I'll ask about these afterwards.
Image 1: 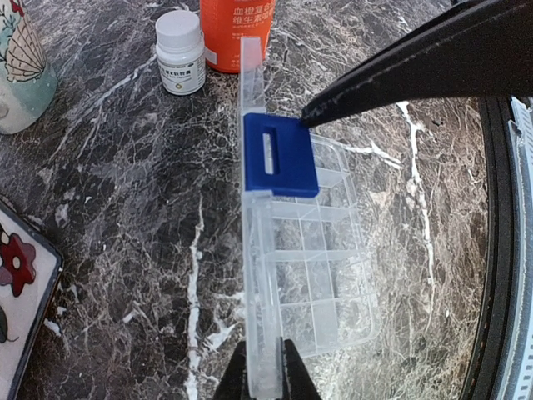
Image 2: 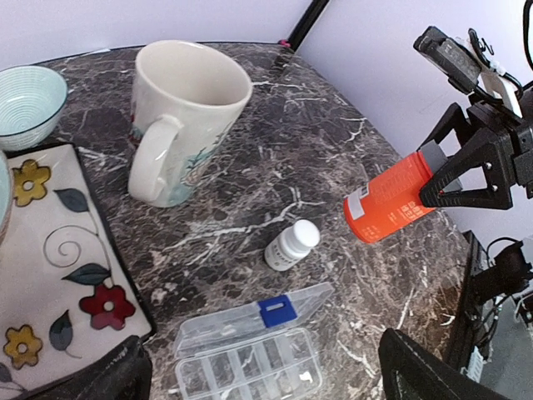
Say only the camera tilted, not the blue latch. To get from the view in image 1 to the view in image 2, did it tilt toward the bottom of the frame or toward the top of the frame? toward the top of the frame
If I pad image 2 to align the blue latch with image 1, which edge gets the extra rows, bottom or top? bottom
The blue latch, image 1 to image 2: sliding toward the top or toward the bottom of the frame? toward the bottom
